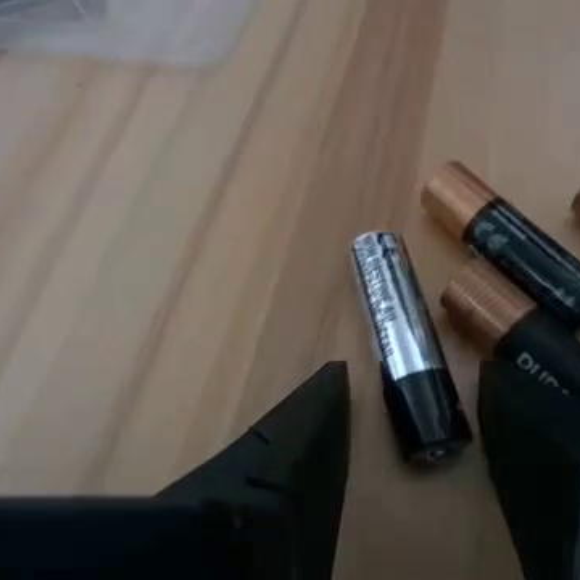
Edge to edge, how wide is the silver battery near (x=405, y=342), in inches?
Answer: 0.5
